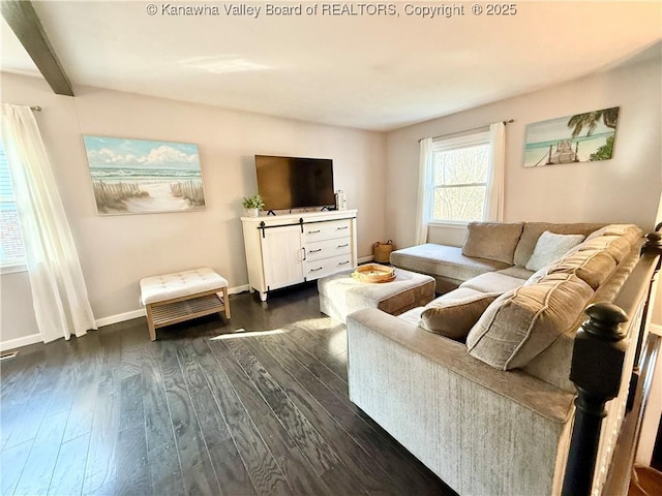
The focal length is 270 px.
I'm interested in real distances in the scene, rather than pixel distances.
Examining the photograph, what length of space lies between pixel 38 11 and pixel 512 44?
9.99 ft

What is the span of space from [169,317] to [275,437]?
1773mm

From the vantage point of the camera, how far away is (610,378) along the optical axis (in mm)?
614

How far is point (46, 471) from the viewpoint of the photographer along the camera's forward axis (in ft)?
4.33

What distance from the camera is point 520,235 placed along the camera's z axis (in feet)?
9.68

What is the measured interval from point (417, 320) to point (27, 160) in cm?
338

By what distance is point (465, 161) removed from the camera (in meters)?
3.83

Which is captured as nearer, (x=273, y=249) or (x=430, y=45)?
(x=430, y=45)

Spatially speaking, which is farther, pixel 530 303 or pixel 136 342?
pixel 136 342

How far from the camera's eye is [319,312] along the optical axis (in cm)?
295

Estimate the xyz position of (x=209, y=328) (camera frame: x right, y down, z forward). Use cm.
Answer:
(-120, 79, 269)

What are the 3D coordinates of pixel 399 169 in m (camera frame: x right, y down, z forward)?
(1.20, -1.36, 4.75)

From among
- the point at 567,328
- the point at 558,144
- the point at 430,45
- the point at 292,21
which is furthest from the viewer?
the point at 558,144

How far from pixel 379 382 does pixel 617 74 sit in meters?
3.53

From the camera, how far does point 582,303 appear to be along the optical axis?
0.96 meters

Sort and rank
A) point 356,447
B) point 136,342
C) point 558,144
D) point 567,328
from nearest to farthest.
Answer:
point 567,328, point 356,447, point 136,342, point 558,144

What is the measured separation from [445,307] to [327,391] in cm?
102

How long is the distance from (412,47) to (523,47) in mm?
869

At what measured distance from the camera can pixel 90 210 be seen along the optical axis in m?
2.67

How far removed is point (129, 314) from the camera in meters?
2.95

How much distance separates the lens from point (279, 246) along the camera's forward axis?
3369 mm

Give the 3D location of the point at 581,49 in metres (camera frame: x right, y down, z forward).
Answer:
(1.97, -1.57, 2.14)

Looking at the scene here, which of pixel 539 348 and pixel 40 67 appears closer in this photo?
pixel 539 348
